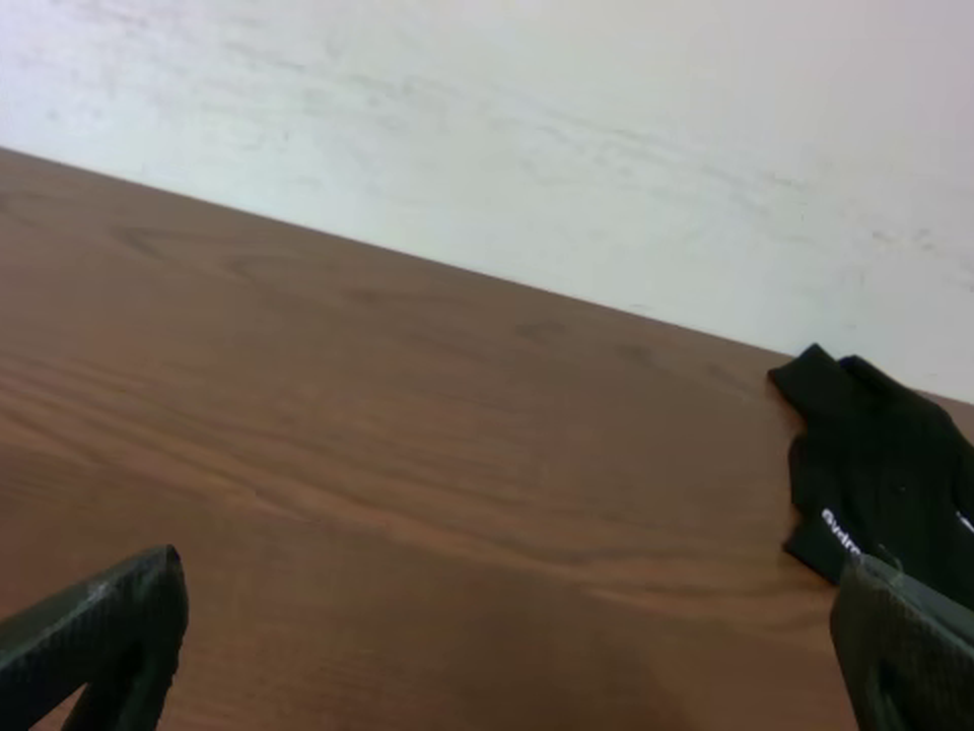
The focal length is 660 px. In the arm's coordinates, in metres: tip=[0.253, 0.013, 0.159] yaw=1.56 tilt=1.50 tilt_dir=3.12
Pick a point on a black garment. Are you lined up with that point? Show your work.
Black garment: at (901, 496)
Spot straight below the gripper: below the picture
Gap right in the picture ≈ 0.299 m
Gap up in the picture ≈ 0.282 m
Picture right, in the arm's axes = (cos(yaw), sin(yaw)) = (cos(1.56), sin(1.56)) = (0.011, 1.000)
Picture up, in the arm's axes = (-sin(yaw), cos(yaw)) = (-1.000, 0.011)
Move = gap right · picture right + gap up · picture up = 0.299 · (0.011, 1.000) + 0.282 · (-1.000, 0.011) = (-0.279, 0.302) m
Target = tip + move = (0.253, 0.013) + (-0.279, 0.302) = (-0.026, 0.315) m
Length of the move = √((-0.279)² + 0.302²) = 0.411 m
Lined up (within 0.02 m)? 0.411 ≥ 0.02, so no
